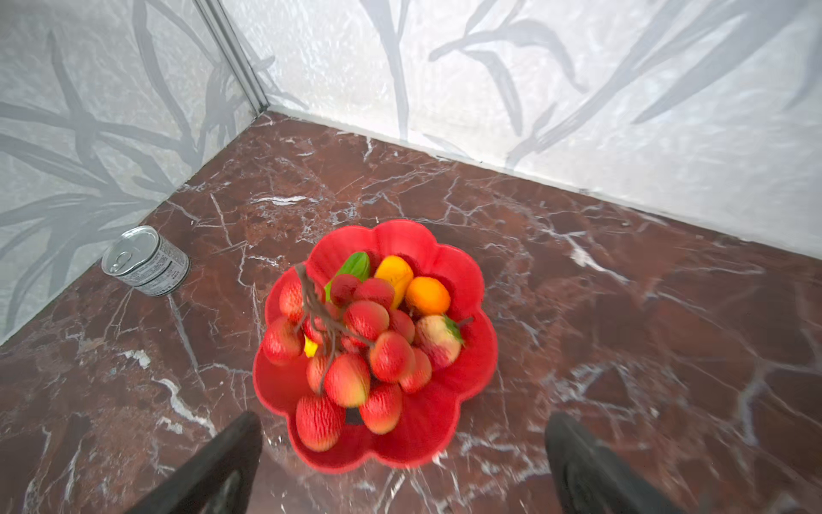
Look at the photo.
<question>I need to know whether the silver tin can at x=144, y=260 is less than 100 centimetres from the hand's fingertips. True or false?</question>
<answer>true</answer>
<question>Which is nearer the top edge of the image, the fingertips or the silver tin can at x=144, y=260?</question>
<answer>the silver tin can at x=144, y=260</answer>
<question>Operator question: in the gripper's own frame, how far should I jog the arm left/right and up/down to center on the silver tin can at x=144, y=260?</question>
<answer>left: 33.2 centimetres / down: 8.5 centimetres</answer>
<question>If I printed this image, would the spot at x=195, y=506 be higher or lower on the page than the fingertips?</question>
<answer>lower</answer>
